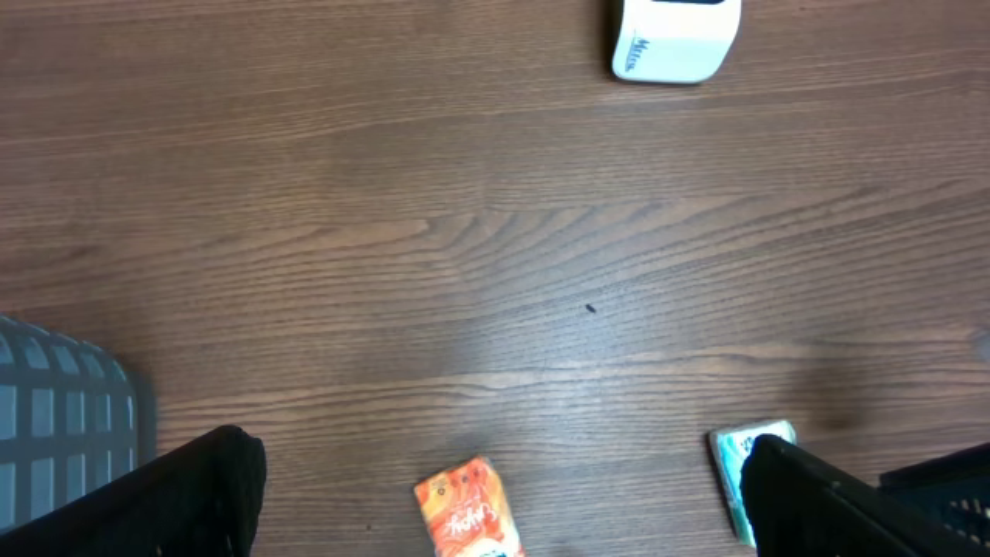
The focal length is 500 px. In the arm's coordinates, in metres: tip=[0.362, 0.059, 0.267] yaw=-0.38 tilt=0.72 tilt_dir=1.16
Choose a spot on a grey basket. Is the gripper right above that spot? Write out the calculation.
Grey basket: at (78, 407)
Spot straight below the gripper: (484, 426)
Error right in the picture: about -0.214 m
Error up in the picture: about 0.009 m
Picture right, in the arm's axes = (cos(yaw), sin(yaw)) = (cos(-0.38), sin(-0.38)) = (0.929, -0.371)
Picture up, in the arm's axes = (-sin(yaw), cos(yaw)) = (0.371, 0.929)
Move = error right * picture right + error up * picture up = -0.214 * (0.929, -0.371) + 0.009 * (0.371, 0.929) = (-0.195, 0.088) m
Target = tip + move = (0.362, 0.059) + (-0.195, 0.088) = (0.167, 0.147) m
Distance to move = sqrt((-0.195)^2 + 0.088^2) = 0.214 m
Lined up (within 0.02 m)? 0.214 >= 0.02, so no
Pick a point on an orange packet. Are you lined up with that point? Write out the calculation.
Orange packet: at (461, 495)
Spot straight below the gripper: (484, 426)
Error right in the picture: about -0.014 m
Error up in the picture: about -0.043 m
Picture right, in the arm's axes = (cos(yaw), sin(yaw)) = (cos(-0.38), sin(-0.38)) = (0.929, -0.371)
Picture up, in the arm's axes = (-sin(yaw), cos(yaw)) = (0.371, 0.929)
Move = error right * picture right + error up * picture up = -0.014 * (0.929, -0.371) + (-0.043) * (0.371, 0.929) = (-0.029, -0.035) m
Target = tip + move = (0.362, 0.059) + (-0.029, -0.035) = (0.333, 0.024) m
Distance to move = sqrt((-0.029)^2 + (-0.035)^2) = 0.045 m
Lined up (within 0.02 m)? 0.045 >= 0.02, so no
